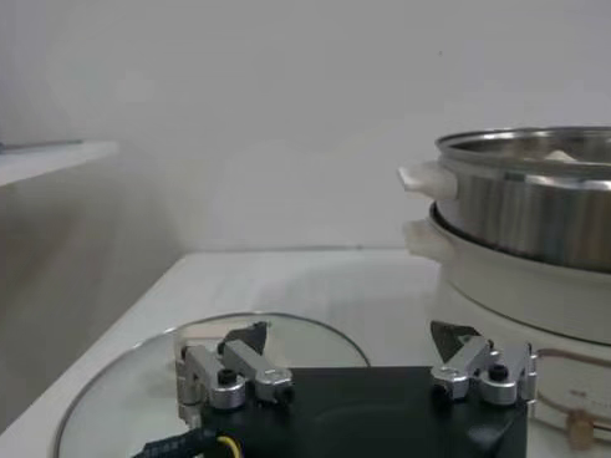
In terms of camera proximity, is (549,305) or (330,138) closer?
(549,305)

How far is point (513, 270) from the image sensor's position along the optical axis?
0.984ft

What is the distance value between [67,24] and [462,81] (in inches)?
25.10

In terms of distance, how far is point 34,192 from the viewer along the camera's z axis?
0.78 meters

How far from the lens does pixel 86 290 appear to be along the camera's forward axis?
32.91 inches

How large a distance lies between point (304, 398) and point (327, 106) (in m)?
0.58

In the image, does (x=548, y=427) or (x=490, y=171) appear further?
(x=548, y=427)

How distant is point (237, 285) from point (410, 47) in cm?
45.4

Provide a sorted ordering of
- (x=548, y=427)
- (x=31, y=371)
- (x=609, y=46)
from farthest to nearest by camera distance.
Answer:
(x=31, y=371) > (x=609, y=46) > (x=548, y=427)

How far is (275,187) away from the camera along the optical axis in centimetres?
72.6

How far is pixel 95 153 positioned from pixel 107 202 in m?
0.19

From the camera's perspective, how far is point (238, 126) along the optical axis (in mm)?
699

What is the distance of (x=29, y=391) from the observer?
940mm

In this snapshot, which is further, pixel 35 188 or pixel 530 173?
pixel 35 188

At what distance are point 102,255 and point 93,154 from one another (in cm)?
27.9

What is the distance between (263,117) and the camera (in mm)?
689

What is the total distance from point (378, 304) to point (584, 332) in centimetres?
28.8

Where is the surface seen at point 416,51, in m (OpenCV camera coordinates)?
(0.173, -0.276, 0.629)

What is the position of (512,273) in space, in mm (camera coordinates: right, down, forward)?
(157, 34, 301)

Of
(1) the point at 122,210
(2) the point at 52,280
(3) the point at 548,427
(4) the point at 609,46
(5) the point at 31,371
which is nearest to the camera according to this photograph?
(3) the point at 548,427

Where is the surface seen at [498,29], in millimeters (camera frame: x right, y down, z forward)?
(294, -304, 605)

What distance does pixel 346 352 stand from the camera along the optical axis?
17.37 inches

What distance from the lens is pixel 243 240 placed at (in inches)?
30.19
